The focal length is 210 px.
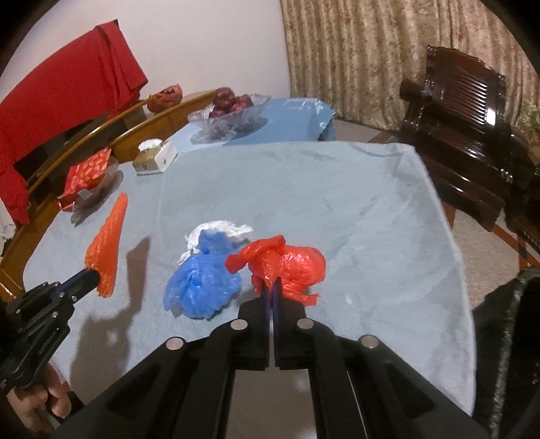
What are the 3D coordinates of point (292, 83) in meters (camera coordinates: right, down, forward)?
(0.270, -1.772, 2.040)

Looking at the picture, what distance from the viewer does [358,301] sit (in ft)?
0.644

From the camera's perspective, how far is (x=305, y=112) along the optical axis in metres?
0.665

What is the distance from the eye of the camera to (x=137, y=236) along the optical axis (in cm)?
33.2

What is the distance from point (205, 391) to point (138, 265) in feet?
1.006

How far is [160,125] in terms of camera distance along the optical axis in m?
1.031

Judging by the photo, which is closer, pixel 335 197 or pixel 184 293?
pixel 184 293

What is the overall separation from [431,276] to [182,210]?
0.402 m

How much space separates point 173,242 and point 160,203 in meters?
0.137

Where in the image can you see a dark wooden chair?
(466, 142)

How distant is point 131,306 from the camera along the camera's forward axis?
0.761 feet

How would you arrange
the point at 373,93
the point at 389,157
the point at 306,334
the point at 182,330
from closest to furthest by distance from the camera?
the point at 306,334
the point at 182,330
the point at 389,157
the point at 373,93

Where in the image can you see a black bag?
(513, 355)

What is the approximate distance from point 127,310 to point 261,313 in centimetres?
25.3

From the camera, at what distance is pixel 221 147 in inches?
19.13

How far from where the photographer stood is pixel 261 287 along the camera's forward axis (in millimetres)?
113

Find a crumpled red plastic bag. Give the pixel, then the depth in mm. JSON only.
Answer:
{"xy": [294, 267], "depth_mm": 128}

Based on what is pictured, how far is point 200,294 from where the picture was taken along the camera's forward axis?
0.616 ft

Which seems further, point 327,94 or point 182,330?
point 327,94

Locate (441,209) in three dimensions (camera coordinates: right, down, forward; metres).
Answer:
(0.249, -0.030, 0.224)
